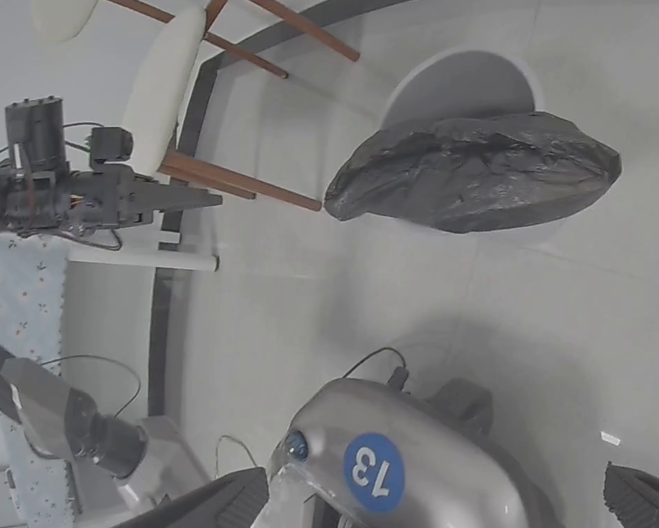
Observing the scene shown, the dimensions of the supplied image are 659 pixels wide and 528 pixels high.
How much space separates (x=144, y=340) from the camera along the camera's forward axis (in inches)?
66.75

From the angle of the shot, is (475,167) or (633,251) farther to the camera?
(633,251)

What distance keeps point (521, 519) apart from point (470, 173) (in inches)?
13.93

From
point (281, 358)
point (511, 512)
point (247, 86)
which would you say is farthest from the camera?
point (247, 86)

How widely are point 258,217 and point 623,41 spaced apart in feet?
3.393

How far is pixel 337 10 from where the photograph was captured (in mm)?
912

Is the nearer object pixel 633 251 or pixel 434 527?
pixel 434 527

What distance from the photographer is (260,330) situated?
1.098 m

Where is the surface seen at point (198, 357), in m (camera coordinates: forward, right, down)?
(1.468, -0.542, 0.368)

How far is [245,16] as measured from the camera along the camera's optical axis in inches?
42.13

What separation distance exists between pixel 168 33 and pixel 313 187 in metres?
0.495

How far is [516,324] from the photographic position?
1.675ft

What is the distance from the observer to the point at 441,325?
2.029ft

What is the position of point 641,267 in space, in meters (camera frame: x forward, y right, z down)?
(0.371, 0.415, -0.004)

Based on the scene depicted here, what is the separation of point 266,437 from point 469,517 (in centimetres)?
86.6

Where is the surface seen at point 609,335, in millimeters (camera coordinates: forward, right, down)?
(397, 383, 96)

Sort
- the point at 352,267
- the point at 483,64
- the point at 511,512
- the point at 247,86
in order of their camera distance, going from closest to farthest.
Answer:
the point at 511,512 → the point at 483,64 → the point at 352,267 → the point at 247,86

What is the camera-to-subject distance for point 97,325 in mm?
1542

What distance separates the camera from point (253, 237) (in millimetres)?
1176

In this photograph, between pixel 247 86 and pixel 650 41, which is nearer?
pixel 650 41

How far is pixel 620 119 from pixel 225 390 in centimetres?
135.2

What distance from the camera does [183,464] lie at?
0.494 m

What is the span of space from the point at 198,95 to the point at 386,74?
112.7 centimetres
